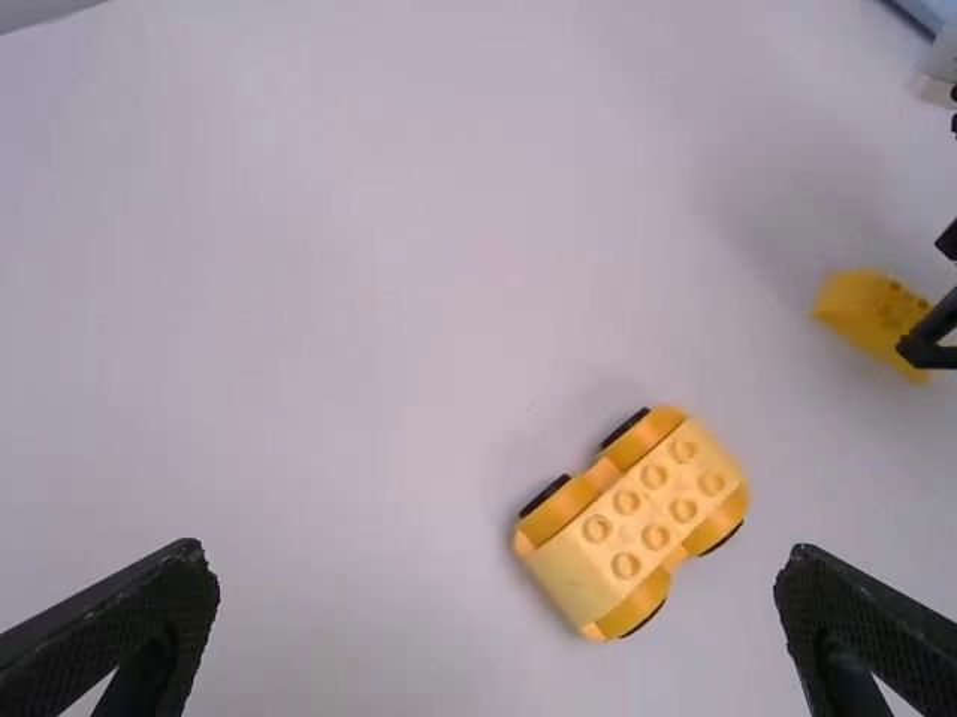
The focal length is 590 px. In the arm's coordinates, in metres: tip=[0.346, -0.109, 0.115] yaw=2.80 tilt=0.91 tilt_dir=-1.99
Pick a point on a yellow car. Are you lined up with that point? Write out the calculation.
Yellow car: pixel (636, 516)
Spot straight below the gripper: (455, 615)
Gap right in the image ~ 0.064 m
Gap up in the image ~ 0.032 m
Image right, in the arm's axes = (cos(yaw), sin(yaw)) = (cos(2.80), sin(2.80)) = (-0.942, 0.335)
Image up, in the arm's axes = (-sin(yaw), cos(yaw)) = (-0.335, -0.942)
Move = gap right * image right + gap up * image up = 0.064 * (-0.942, 0.335) + 0.032 * (-0.335, -0.942) = (-0.071, -0.009) m
New position = tip + move = (0.346, -0.109) + (-0.071, -0.009) = (0.275, -0.118) m
Length of the move = sqrt((-0.071)**2 + (-0.009)**2) = 0.072 m
Lined up (within 0.02 m)? 0.072 >= 0.02, so no
